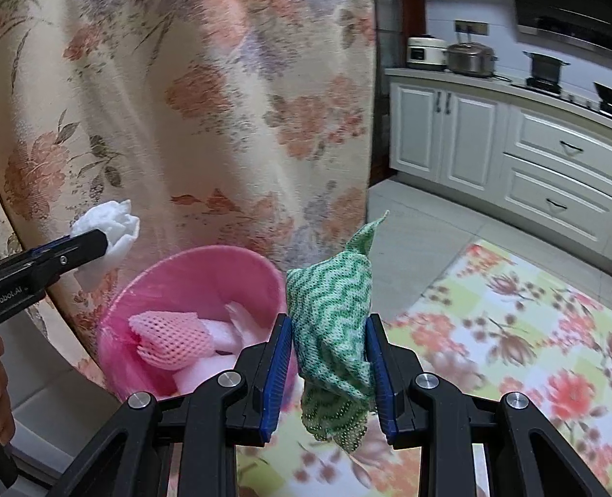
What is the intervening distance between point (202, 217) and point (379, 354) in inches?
15.03

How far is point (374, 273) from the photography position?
1340 mm

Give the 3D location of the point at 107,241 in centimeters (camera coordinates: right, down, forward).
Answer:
(-13.7, -0.5, 17.3)

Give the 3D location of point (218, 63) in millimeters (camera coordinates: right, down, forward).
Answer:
(-109, -223, 302)

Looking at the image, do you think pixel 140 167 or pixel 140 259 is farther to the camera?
pixel 140 259

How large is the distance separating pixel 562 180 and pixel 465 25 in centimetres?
128.3

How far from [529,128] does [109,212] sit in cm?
166.3

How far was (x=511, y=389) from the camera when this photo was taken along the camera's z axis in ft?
0.82

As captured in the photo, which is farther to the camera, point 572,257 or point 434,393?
point 572,257

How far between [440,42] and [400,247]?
132.2cm

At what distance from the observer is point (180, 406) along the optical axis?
71 mm

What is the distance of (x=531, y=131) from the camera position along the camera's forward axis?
110.5 cm

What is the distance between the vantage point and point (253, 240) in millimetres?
452

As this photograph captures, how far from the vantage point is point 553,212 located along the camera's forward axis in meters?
1.19

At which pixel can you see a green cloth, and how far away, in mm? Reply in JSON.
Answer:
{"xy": [333, 323], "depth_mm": 111}

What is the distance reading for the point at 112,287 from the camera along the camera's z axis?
1.172 feet

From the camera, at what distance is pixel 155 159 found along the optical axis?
13.73 inches

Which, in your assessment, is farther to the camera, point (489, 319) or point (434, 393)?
point (489, 319)
